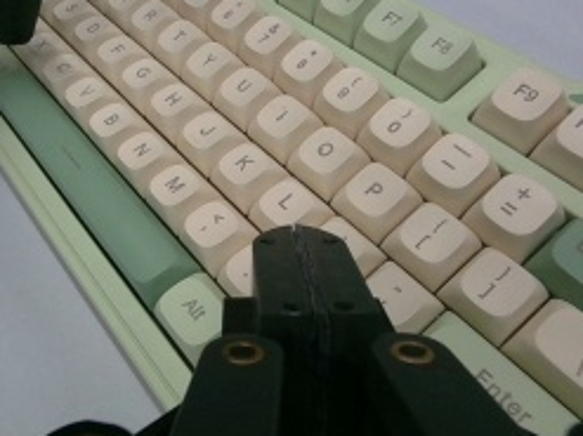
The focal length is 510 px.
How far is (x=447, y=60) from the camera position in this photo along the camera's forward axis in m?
0.151

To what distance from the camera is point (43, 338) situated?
0.516 ft

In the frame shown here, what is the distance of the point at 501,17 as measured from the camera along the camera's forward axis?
0.694 ft

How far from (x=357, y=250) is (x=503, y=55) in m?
0.078

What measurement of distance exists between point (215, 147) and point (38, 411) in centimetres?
9.5

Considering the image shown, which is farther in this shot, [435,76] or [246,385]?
[435,76]

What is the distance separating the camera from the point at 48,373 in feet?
0.495

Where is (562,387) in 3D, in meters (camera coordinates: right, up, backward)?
(0.056, -0.035, -0.109)

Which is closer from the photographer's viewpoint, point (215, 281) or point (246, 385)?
point (246, 385)

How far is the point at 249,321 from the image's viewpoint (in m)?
0.082

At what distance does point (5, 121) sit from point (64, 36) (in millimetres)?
43

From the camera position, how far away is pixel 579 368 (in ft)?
0.356

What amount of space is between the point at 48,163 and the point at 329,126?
9.2cm

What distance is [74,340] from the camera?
0.156 metres

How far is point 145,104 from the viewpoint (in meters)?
0.170

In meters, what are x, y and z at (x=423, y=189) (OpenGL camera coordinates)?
(0.034, 0.007, -0.138)

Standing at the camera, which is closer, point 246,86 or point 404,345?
point 404,345

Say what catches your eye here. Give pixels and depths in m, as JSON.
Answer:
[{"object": "keyboard", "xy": [317, 130], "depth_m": 0.153}]
